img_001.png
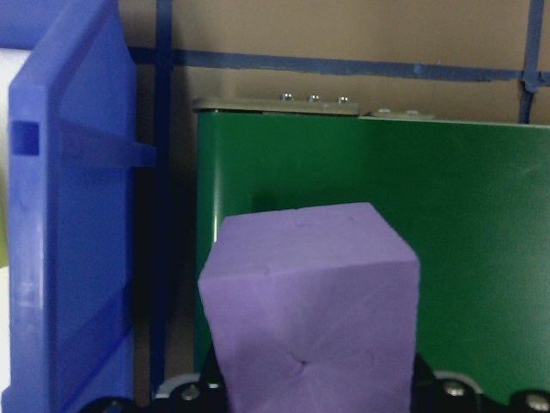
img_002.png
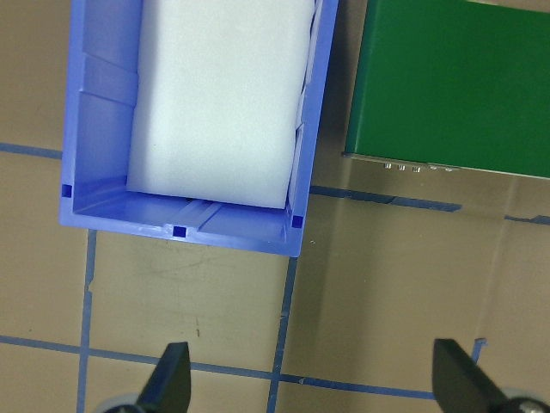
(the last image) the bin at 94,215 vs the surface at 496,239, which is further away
the surface at 496,239
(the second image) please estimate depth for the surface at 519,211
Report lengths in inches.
18.2 in
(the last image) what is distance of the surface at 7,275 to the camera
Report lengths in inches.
19.4 in
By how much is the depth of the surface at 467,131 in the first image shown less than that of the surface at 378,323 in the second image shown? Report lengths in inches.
11.3 in
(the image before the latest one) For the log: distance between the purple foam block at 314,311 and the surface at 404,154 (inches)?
4.4 in
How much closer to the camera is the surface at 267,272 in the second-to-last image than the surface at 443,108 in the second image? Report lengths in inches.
10.3 in
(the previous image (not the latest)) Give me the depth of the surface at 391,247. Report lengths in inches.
4.8 in
